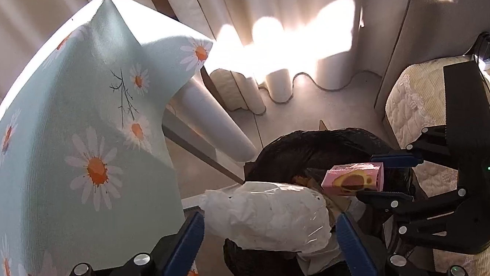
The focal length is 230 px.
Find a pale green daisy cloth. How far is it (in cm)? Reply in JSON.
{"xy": [85, 145], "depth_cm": 11.3}
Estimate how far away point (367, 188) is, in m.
0.21
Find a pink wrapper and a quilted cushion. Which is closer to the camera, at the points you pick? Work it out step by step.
Pink wrapper: pixel (350, 180), depth ≈ 21.5 cm
Quilted cushion: pixel (417, 100), depth ≈ 45.5 cm
Compare the depths: 21.5 < 45.5
Answer: pink wrapper
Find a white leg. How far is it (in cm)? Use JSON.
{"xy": [214, 122], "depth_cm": 40.0}
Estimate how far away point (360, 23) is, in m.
0.63
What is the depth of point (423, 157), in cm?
19.0
